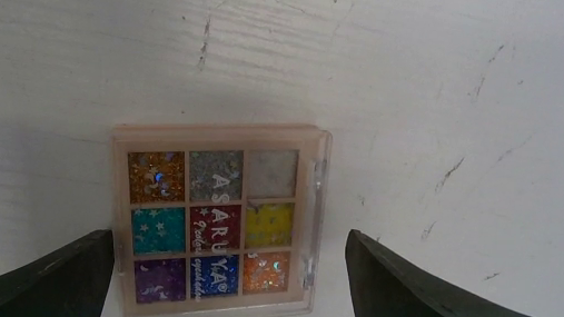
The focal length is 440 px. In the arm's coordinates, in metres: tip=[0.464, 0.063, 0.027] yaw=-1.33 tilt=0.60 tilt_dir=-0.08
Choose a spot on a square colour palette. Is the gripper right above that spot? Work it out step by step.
Square colour palette: at (214, 226)
Spot straight below the gripper: (227, 237)
Error right in the picture ≈ -0.004 m
Error up in the picture ≈ 0.005 m
Picture right, in the arm's axes = (cos(yaw), sin(yaw)) = (cos(-1.33), sin(-1.33)) = (0.238, -0.971)
Picture up, in the arm's axes = (-sin(yaw), cos(yaw)) = (0.971, 0.238)
Move = error right × picture right + error up × picture up = -0.004 × (0.238, -0.971) + 0.005 × (0.971, 0.238) = (0.004, 0.005) m
New position = tip + move = (0.464, 0.063) + (0.004, 0.005) = (0.468, 0.068) m
Distance to move = √(0.004² + 0.005²) = 0.006 m
Lined up (within 0.02 m)? 0.006 < 0.02, so yes
